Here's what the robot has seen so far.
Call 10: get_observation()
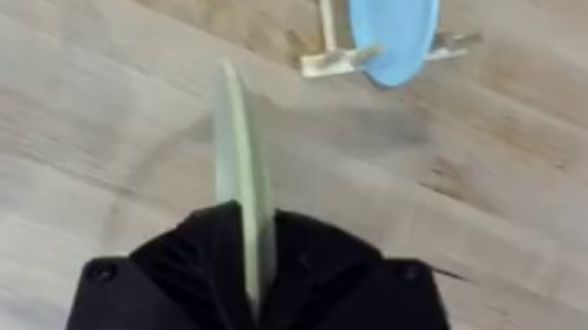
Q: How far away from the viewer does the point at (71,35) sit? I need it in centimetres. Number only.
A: 43.5
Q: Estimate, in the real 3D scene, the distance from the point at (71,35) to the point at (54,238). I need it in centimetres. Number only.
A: 14.9
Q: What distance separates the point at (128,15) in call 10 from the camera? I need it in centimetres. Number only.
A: 44.2
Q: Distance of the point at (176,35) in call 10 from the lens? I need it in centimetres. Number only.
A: 45.0
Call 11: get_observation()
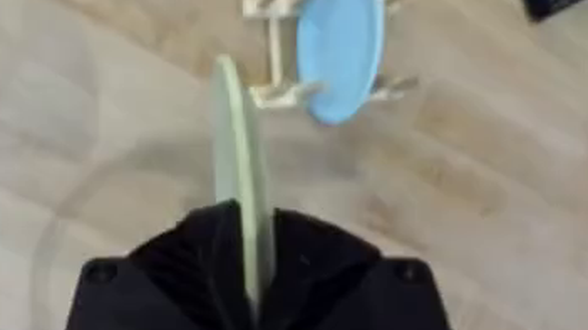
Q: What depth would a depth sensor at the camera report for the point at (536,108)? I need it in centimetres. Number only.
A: 55.6
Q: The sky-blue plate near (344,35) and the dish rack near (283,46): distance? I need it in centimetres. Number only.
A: 7.3
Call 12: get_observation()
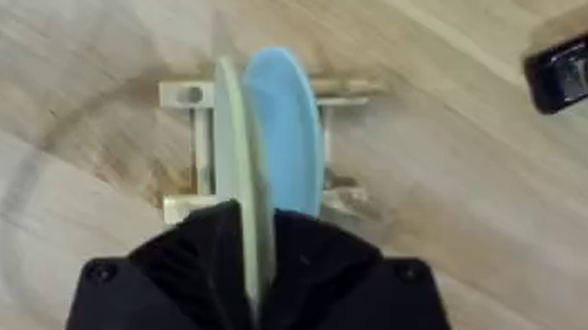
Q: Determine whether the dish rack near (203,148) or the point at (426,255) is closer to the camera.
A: dish rack near (203,148)
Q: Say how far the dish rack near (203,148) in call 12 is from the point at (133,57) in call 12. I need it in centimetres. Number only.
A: 6.7
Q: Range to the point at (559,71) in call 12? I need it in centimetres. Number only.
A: 41.6
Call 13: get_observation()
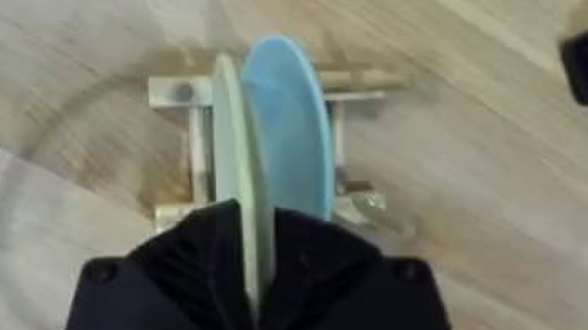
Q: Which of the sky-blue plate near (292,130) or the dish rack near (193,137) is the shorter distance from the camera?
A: sky-blue plate
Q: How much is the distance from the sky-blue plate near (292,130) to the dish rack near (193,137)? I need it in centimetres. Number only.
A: 9.5
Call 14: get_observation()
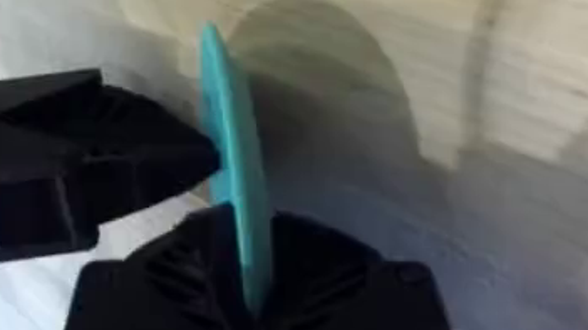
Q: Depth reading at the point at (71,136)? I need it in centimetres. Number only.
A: 22.4
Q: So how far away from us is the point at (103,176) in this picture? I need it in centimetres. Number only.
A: 20.8
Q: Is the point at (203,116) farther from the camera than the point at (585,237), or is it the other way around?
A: point at (203,116)
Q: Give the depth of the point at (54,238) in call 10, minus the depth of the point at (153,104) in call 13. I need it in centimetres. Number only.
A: 13.6
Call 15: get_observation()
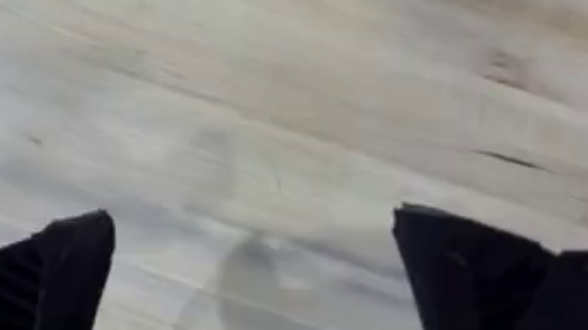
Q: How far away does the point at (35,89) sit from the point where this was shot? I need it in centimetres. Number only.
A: 49.5
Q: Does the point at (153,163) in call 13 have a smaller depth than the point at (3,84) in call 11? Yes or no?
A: yes
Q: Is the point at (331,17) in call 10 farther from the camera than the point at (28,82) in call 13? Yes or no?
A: yes
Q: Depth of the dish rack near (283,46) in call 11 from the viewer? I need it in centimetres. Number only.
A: 47.9
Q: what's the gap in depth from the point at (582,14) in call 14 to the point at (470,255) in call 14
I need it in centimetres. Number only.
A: 4.4
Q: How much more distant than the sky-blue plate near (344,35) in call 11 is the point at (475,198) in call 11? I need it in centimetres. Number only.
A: 11.9
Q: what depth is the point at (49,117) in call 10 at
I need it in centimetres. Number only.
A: 43.5
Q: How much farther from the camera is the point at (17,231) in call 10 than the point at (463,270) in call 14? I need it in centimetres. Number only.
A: 23.4
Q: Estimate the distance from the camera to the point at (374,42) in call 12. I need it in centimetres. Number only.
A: 39.5
